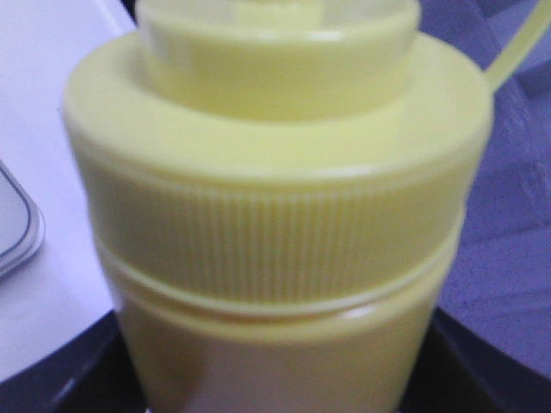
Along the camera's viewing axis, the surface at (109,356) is 0.061 m out.
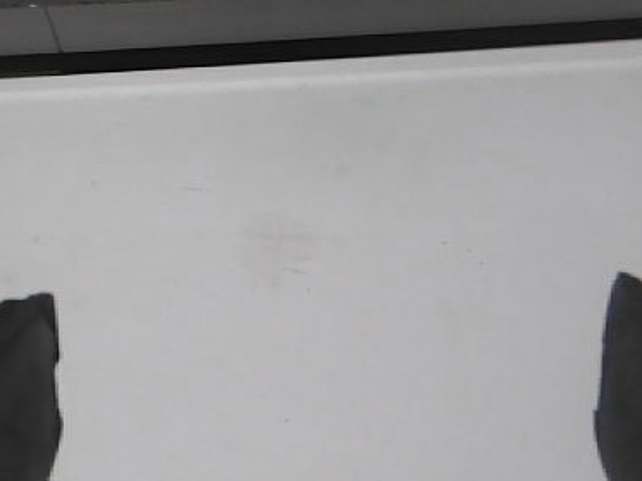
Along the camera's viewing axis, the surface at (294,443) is 0.377 m out.
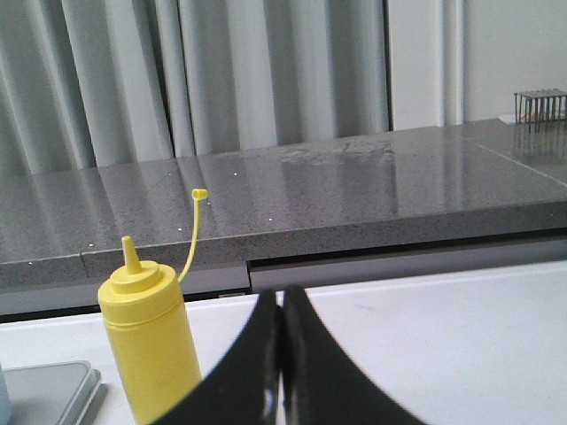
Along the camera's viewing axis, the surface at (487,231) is 0.581 m out.
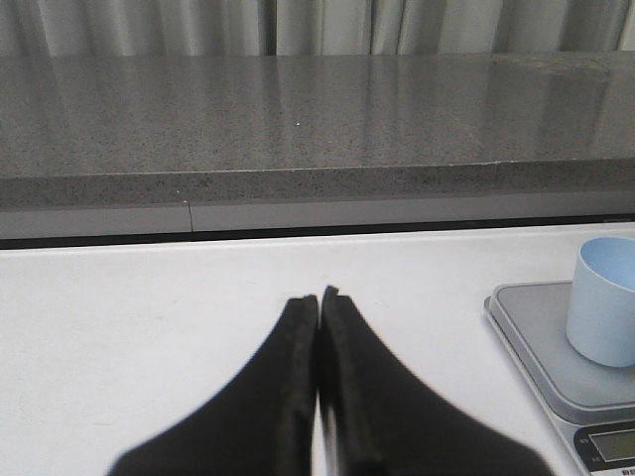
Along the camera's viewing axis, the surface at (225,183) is 0.570 m out.
